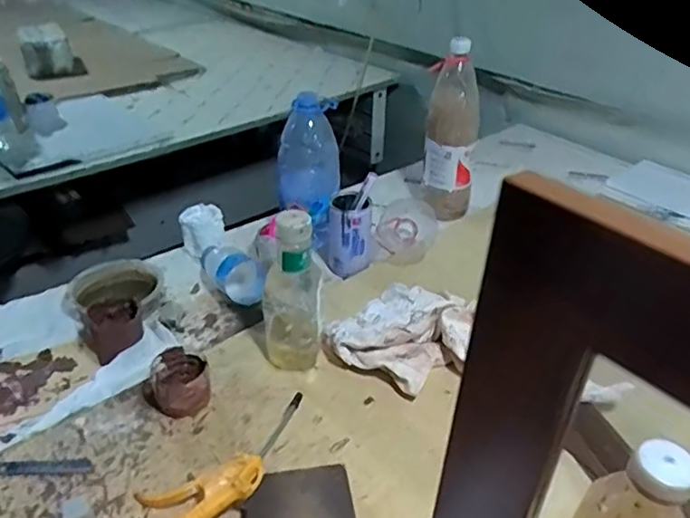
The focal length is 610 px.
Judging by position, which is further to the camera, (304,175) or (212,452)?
(304,175)

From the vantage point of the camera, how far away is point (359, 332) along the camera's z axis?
0.751m

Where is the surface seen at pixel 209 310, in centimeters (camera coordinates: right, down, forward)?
(-19.6, 7.4, 88.5)

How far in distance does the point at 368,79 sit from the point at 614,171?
0.721m

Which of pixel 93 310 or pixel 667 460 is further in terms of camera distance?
pixel 93 310

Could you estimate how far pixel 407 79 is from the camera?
1773mm

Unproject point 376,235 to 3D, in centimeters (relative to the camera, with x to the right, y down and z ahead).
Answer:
(5.1, -3.8, 99.6)

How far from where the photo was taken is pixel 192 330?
0.847 m

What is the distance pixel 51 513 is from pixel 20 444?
11.4 centimetres

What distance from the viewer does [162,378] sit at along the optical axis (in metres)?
0.715

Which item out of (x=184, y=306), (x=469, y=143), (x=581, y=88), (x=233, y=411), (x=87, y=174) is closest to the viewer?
(x=233, y=411)

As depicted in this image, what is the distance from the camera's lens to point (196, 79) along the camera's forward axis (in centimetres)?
170.3

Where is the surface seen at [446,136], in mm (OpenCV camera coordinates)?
(173, -208, 1034)

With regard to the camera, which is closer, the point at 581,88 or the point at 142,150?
the point at 142,150

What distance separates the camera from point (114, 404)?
0.709 m

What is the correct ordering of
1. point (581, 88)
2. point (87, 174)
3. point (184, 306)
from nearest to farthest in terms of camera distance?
point (184, 306)
point (87, 174)
point (581, 88)

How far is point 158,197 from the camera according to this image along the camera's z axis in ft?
5.538

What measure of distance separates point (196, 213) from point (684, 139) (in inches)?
40.64

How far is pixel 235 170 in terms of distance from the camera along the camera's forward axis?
1.985 m

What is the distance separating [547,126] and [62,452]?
4.199 ft

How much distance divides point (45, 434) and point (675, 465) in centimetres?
61.6

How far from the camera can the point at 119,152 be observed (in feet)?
4.151

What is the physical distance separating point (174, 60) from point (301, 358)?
1.343 metres
